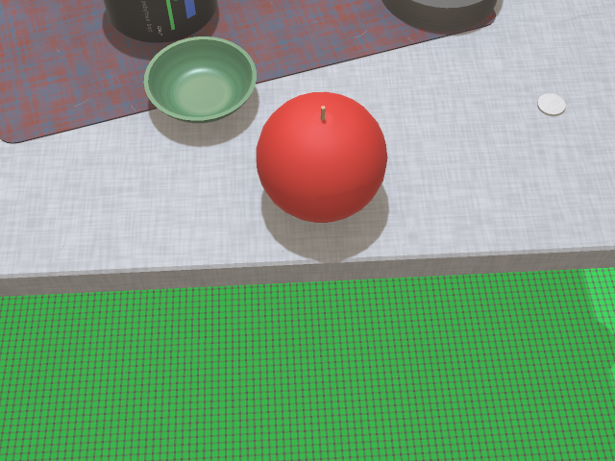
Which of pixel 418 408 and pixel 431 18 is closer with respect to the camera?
pixel 431 18

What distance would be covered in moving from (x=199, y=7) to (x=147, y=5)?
4.1cm

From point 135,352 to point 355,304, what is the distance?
1.207 ft

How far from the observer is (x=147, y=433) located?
47.53 inches

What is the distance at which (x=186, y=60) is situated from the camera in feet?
1.92

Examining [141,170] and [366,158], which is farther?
[141,170]

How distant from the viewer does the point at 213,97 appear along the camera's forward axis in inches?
22.59

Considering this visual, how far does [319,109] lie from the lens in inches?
18.73

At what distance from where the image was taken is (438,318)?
131.1 centimetres

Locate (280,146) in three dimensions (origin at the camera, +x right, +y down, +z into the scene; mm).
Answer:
(-16, -50, 472)

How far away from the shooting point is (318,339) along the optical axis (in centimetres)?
129.0

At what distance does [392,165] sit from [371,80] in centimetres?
8.0

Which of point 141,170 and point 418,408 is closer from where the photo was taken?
point 141,170

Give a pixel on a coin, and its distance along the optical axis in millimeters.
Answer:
(551, 104), 576 millimeters

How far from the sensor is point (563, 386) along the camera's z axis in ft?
4.10

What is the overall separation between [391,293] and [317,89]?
0.79 meters

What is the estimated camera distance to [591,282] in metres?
1.35

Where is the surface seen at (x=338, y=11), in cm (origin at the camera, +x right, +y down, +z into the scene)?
(2.5, -17.4, 62.7)
